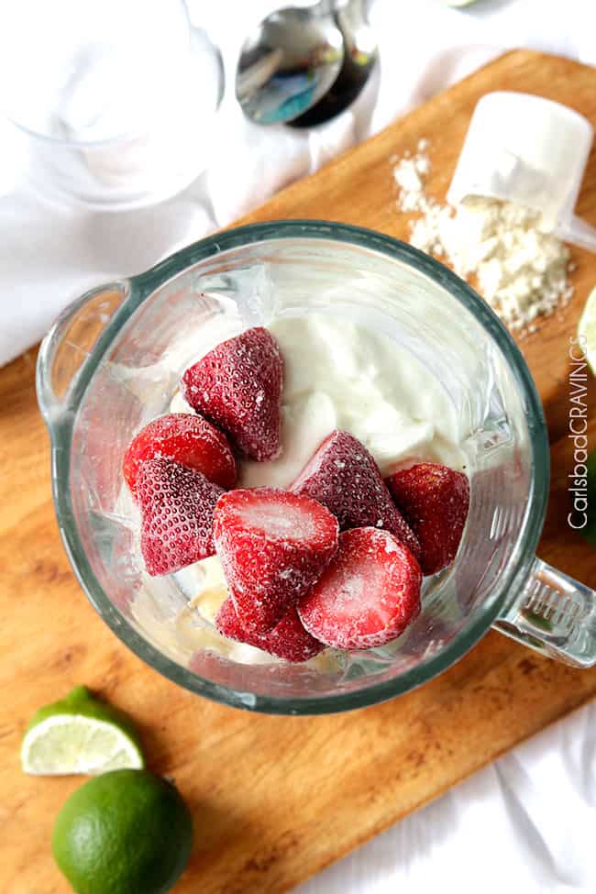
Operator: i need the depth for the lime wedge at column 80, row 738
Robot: 50.6 cm
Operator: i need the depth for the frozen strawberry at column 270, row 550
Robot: 41.5 cm
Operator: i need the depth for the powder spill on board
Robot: 51.0 cm
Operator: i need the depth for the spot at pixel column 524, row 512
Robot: 43.5 cm
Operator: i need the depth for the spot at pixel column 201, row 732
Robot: 51.1 cm
